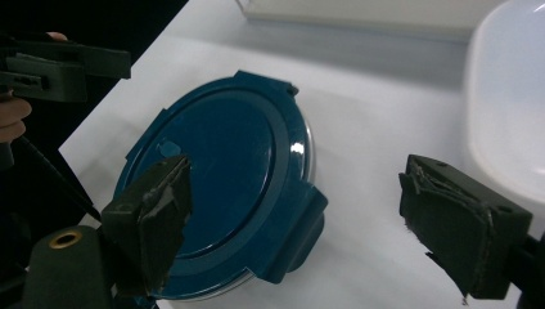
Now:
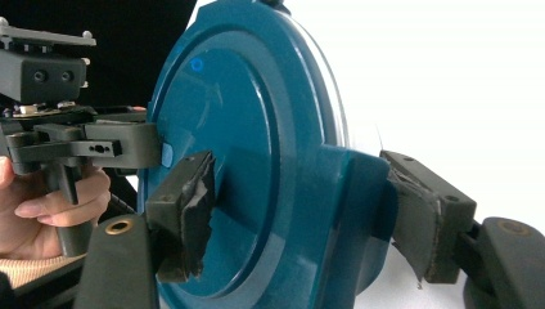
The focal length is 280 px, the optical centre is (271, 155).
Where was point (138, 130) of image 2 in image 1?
moved
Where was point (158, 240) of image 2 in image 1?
on the gripper
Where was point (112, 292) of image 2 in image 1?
on the gripper
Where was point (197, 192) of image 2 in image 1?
moved
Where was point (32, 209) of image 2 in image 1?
out of view
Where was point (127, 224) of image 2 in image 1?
on the gripper
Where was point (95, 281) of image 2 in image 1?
on the gripper
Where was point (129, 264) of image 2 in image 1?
on the gripper
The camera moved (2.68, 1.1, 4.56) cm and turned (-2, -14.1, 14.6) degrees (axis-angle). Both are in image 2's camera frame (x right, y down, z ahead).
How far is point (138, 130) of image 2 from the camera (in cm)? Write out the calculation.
Match in image 1: it moved, so can't triangulate
Depth by eye ~ 17.6 cm
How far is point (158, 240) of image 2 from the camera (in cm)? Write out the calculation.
Match in image 1: it moves with the camera, so can't triangulate
Depth by eye ~ 7.1 cm
